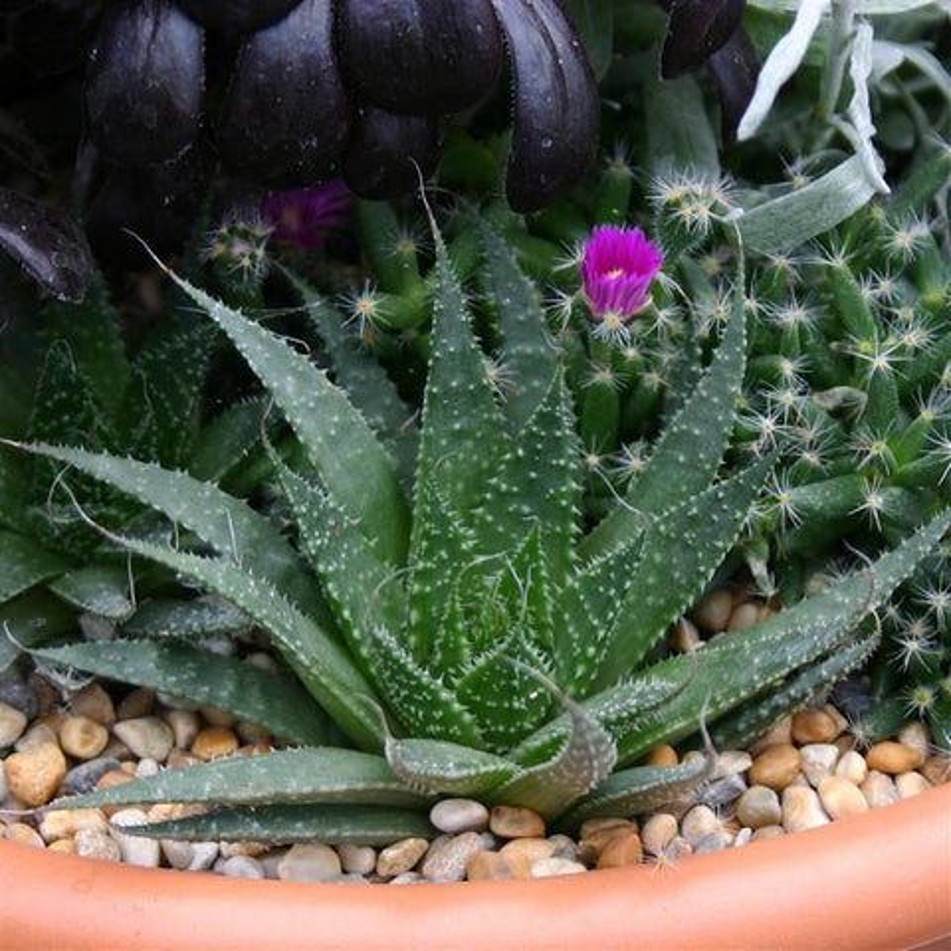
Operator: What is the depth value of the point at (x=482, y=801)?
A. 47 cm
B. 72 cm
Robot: A. 47 cm
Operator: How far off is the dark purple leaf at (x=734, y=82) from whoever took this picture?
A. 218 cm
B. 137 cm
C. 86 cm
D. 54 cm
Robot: D. 54 cm
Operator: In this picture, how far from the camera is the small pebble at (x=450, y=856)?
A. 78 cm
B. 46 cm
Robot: B. 46 cm
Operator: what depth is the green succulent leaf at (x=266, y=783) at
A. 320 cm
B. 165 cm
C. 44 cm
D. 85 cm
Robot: C. 44 cm
